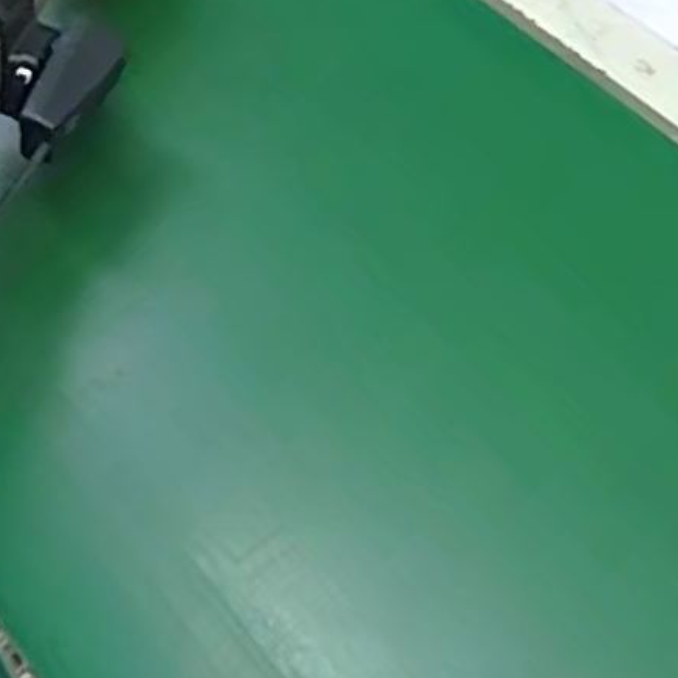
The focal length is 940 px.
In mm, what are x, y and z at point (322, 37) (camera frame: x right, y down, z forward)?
(-12, -237, 714)

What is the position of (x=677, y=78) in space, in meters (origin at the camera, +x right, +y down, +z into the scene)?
(0.191, -0.148, 0.516)

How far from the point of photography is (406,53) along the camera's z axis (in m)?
0.72

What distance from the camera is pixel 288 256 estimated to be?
0.75 m

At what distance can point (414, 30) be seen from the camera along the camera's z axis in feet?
2.35

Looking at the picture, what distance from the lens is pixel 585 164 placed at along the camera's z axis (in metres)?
0.73

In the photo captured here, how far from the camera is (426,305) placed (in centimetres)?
76.6

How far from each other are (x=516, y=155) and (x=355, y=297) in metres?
0.17

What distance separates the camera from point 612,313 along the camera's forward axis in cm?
73.9

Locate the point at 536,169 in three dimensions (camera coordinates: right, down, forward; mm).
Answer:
(159, -138, 744)

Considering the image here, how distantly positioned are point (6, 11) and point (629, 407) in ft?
1.75

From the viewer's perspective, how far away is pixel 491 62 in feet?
2.38

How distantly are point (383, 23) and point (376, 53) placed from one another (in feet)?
0.08

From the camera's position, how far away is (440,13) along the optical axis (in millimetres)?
711

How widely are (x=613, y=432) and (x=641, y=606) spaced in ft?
0.42

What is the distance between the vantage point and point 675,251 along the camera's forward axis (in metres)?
0.73
